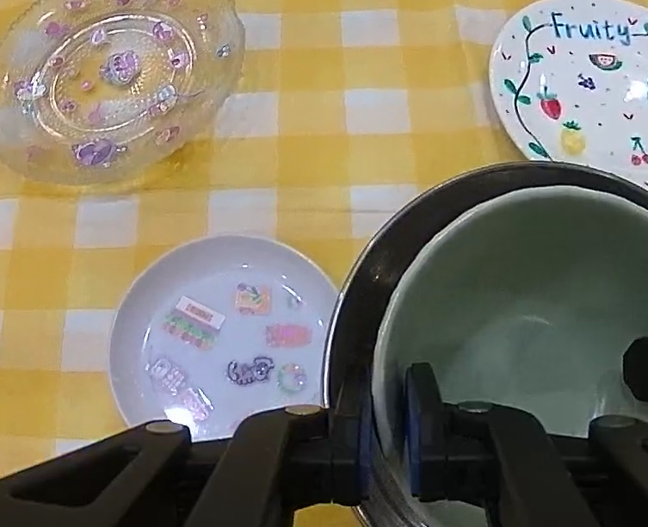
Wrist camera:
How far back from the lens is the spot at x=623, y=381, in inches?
roughly 6.6 in

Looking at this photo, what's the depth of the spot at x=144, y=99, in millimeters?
roughly 306 mm

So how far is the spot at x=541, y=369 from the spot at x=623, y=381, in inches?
roughly 1.0 in

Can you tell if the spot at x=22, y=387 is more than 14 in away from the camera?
no

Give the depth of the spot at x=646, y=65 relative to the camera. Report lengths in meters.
roughly 0.306 m

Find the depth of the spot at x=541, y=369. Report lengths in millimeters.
roughly 172 mm

